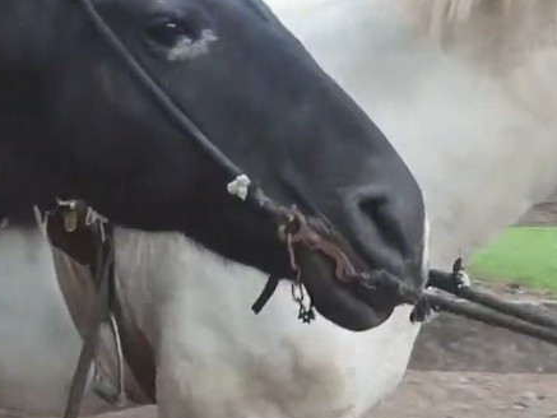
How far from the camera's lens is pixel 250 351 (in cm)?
243

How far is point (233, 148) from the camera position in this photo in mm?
1769

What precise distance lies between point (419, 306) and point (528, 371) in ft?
8.57

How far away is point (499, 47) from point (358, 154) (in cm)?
93

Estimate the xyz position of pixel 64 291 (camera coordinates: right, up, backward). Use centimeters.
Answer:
(-47, -18, -269)

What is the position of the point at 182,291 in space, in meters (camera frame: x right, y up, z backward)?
(-0.20, -0.17, -2.49)

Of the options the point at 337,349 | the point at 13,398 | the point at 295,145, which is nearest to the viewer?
the point at 295,145

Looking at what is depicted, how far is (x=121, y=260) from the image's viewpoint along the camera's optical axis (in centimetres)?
258

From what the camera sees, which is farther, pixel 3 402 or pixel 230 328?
pixel 3 402

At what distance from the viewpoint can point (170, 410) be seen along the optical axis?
254 cm

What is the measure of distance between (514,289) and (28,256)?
19.6 feet

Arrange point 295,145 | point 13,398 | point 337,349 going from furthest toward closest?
1. point 13,398
2. point 337,349
3. point 295,145

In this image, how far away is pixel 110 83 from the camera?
1784 millimetres

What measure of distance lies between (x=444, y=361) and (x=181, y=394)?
7.16 feet

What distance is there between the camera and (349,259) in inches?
69.2

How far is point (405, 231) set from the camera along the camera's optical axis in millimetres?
1774

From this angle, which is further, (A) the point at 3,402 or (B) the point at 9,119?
(A) the point at 3,402

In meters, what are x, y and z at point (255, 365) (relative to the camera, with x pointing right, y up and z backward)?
(-0.05, -0.31, -2.44)

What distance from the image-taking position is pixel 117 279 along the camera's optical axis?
8.50 feet

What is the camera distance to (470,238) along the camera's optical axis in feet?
8.72

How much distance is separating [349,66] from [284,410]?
75 centimetres

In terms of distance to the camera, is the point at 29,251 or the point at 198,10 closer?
the point at 198,10

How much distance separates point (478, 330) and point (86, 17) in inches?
117
